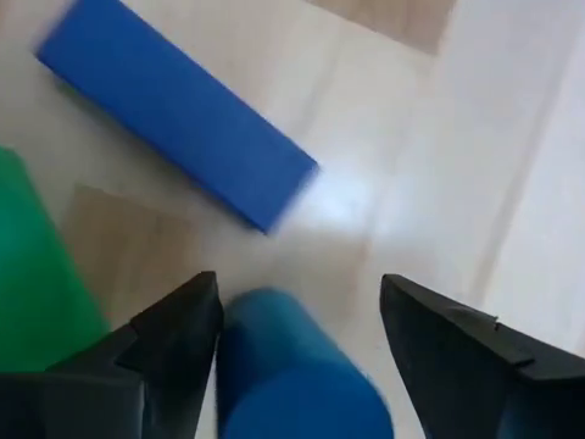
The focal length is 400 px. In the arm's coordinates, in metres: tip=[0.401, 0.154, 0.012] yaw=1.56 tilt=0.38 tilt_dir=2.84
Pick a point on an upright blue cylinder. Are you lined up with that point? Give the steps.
Upright blue cylinder: at (289, 378)
Spot straight below the gripper: (296, 282)
Error right in the picture ≈ -0.013 m
Error up in the picture ≈ -0.007 m
Picture right, in the arm's axes = (cos(yaw), sin(yaw)) = (cos(1.56), sin(1.56)) = (0.011, 1.000)
Picture up, in the arm's axes = (-sin(yaw), cos(yaw)) = (-1.000, 0.011)
Move = error right × picture right + error up × picture up = -0.013 × (0.011, 1.000) + (-0.007) × (-1.000, 0.011) = (0.007, -0.013) m
Goal = tip + move = (0.401, 0.154) + (0.007, -0.013) = (0.408, 0.141) m
Length of the move = √(0.007² + (-0.013)²) = 0.015 m
Lined up (within 0.02 m)? 0.015 < 0.02, so yes
